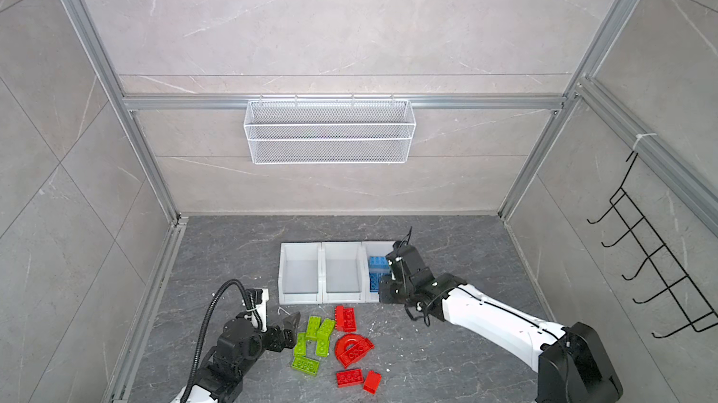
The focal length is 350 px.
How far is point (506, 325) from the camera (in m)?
0.502
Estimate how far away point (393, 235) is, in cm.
117.6
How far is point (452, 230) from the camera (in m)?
1.197
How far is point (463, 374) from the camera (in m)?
0.879
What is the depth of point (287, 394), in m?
0.846
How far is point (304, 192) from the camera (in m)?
1.193
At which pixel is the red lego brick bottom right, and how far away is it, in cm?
(372, 382), 86.3 cm
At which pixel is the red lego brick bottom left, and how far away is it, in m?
(344, 378), 0.854 m
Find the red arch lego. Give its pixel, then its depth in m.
(350, 348), 0.894 m
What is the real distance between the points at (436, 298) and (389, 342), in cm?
35.9
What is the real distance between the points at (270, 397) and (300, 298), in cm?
26.2
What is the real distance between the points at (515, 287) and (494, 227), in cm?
24.5
